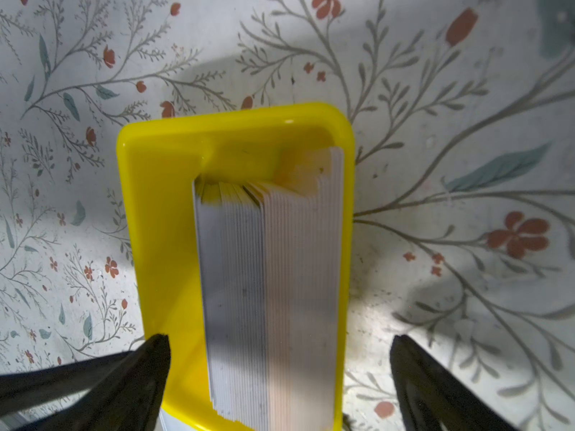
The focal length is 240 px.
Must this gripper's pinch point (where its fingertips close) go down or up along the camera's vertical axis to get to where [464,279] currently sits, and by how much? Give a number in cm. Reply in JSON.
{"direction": "up", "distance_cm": 2.5}

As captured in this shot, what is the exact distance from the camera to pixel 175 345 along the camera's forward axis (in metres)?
0.122

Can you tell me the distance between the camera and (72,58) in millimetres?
157

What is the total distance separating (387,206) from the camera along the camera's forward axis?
0.100m

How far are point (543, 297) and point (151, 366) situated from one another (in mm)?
136

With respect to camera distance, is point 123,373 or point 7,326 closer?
point 123,373

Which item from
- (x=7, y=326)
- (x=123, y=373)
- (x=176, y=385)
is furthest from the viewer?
(x=7, y=326)

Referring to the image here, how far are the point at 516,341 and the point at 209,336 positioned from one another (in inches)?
4.52

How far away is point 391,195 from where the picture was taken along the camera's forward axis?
99mm

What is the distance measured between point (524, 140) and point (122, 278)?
24.1cm

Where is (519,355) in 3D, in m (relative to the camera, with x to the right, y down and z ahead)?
(0.086, 0.049, 0.093)

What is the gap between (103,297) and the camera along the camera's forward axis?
0.664 ft

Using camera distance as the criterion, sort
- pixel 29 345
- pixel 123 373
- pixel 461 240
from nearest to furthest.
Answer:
1. pixel 123 373
2. pixel 461 240
3. pixel 29 345

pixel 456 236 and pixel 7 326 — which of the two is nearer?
pixel 456 236

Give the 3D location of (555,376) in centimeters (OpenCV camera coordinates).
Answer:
(9.6, 5.4, 9.1)

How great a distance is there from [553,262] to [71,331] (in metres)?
0.359

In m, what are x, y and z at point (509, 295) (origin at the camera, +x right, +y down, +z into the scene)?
(0.080, 0.027, 0.091)

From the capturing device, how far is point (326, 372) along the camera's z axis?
0.075 m

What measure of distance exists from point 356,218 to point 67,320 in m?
0.301

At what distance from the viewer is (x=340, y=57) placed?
0.095 m

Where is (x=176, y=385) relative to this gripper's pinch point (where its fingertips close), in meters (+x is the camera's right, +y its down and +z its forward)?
(-0.053, 0.033, 0.028)

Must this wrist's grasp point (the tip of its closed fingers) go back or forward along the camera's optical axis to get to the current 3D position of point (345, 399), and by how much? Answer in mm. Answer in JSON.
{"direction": "forward", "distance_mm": 32}

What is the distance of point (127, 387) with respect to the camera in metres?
0.069

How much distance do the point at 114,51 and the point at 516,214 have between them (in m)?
0.213

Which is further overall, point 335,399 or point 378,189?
point 378,189

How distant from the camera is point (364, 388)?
4.80 inches

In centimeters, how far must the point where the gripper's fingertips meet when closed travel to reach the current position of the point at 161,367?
4.3
